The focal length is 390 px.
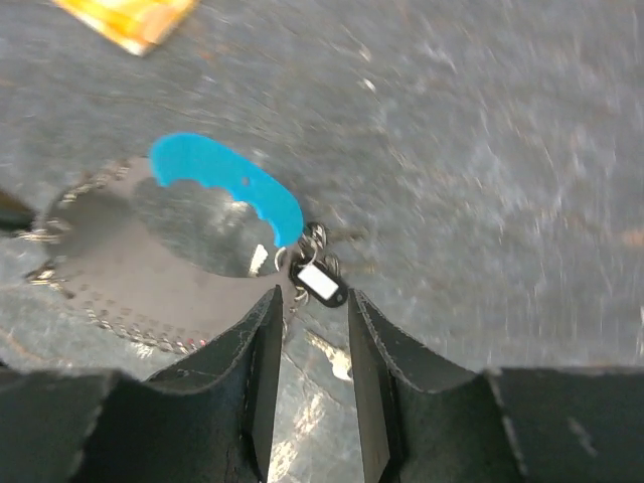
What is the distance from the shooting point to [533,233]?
0.292 meters

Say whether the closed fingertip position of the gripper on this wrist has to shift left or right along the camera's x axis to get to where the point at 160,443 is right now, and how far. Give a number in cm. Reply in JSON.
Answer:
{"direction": "left", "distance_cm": 1.6}

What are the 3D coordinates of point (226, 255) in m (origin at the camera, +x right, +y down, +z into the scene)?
(-0.072, 0.010, 0.305)

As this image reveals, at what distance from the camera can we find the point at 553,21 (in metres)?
0.300

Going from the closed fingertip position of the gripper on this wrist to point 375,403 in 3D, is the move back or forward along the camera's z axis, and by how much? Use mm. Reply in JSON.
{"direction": "back", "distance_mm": 68}

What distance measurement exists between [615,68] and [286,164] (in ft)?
0.853

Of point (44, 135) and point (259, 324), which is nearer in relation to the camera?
point (259, 324)

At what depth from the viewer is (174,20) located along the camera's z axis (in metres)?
0.314

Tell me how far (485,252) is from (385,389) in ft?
0.825

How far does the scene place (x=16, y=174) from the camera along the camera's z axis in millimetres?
320

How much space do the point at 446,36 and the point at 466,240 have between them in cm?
16.0

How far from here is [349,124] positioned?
0.305 meters

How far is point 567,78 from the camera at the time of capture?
29.7 cm

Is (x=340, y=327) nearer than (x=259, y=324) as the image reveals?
No

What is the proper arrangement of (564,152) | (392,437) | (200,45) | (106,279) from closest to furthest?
(392,437) → (106,279) → (564,152) → (200,45)

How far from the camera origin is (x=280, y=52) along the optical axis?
1.023 feet

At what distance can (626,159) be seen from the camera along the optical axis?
0.291 meters

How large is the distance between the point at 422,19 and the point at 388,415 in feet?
1.058

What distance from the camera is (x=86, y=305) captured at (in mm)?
209

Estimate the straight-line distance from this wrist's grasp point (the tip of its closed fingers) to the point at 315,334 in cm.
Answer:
15.7

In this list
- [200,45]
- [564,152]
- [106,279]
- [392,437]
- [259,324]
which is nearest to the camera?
[392,437]

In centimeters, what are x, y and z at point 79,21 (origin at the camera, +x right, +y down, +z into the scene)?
(-20.0, -18.4, 32.4)

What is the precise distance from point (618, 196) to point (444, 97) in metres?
0.149

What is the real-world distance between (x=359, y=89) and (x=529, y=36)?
0.137m

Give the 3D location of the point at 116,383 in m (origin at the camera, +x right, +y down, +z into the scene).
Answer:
(-0.018, 0.013, 0.035)

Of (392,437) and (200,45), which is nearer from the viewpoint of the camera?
(392,437)

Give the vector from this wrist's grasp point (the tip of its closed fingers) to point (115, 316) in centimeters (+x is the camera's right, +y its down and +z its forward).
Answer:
(-11.2, 2.0, 6.9)
